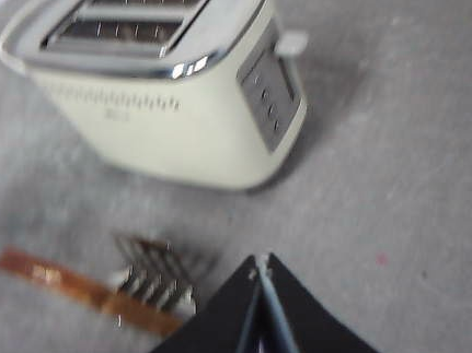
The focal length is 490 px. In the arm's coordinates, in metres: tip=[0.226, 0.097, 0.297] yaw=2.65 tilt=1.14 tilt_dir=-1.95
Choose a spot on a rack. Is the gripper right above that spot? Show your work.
Rack: pixel (157, 278)
Where the gripper would land: below the image
Gap right in the image ≈ -0.173 m
Gap up in the image ≈ 0.190 m
Image right, in the arm's axes = (cos(yaw), sin(yaw)) = (cos(2.65), sin(2.65)) = (-0.882, 0.472)
Image up, in the arm's axes = (-sin(yaw), cos(yaw)) = (-0.472, -0.882)
Move = gap right * image right + gap up * image up = -0.173 * (-0.882, 0.472) + 0.190 * (-0.472, -0.882) = (0.063, -0.249) m
Target = tip + move = (0.226, 0.097) + (0.063, -0.249) = (0.289, -0.152) m
Length of the move = sqrt(0.063^2 + (-0.249)^2) = 0.257 m
Lined up (within 0.02 m)? 0.257 >= 0.02, so no
